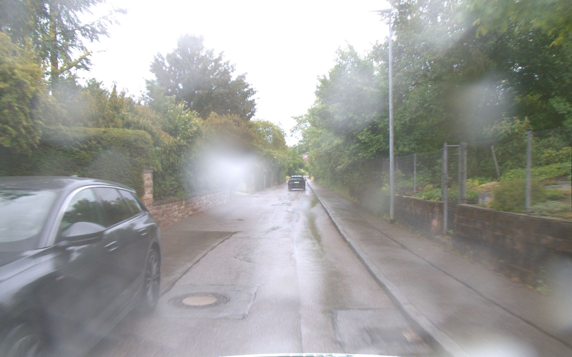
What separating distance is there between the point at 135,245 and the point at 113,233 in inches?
15.1

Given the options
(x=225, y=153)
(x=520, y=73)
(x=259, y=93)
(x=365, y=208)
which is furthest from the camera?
(x=259, y=93)

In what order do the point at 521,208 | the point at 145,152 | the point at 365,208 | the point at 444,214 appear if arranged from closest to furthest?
1. the point at 521,208
2. the point at 444,214
3. the point at 145,152
4. the point at 365,208

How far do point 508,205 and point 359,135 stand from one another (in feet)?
34.6

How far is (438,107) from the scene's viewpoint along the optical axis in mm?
15308

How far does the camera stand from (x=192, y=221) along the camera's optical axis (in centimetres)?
1603

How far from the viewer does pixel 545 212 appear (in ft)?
21.1

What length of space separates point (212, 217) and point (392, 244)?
9407 mm

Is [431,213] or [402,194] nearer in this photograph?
[431,213]

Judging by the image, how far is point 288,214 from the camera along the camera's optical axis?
19637 mm

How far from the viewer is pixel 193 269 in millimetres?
8009

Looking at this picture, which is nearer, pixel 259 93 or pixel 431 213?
pixel 431 213

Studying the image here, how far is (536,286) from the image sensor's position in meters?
5.91

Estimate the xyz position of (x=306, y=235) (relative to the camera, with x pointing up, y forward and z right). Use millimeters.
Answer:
(-1535, 12878, 420)

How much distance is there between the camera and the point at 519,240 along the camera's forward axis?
21.6 ft

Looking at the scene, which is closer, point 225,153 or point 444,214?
point 444,214

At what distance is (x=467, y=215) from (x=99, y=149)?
8350 millimetres

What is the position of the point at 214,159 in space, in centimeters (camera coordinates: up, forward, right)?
(62, 1989, -317)

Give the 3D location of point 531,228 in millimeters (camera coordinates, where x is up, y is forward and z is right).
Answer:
(-650, 6231, 3126)

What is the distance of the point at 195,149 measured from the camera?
54.9 feet

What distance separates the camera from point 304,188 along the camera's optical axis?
1877 inches

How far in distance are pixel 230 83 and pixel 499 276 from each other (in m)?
19.7

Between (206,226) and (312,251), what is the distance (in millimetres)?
5533
